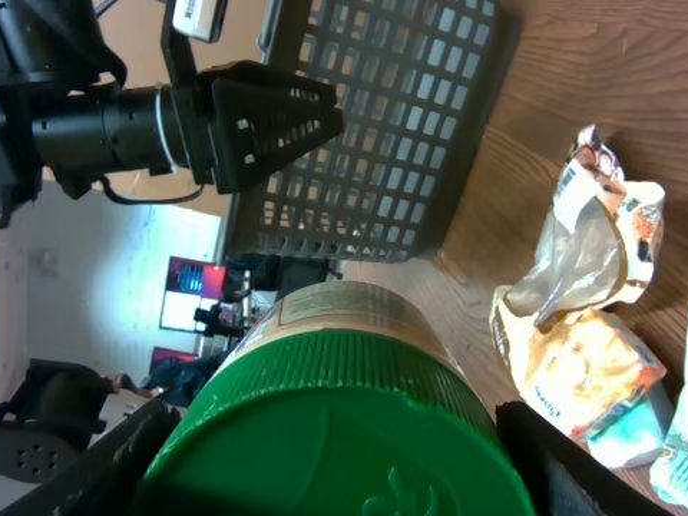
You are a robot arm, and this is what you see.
(1) Which is closer: the point at (566,453), the point at (82,75)?
Solution: the point at (566,453)
(2) Which is closer: the point at (397,116), the point at (661,78)?
Solution: the point at (661,78)
(3) Which is closer: the point at (363,188), the point at (323,37)?
Solution: the point at (323,37)
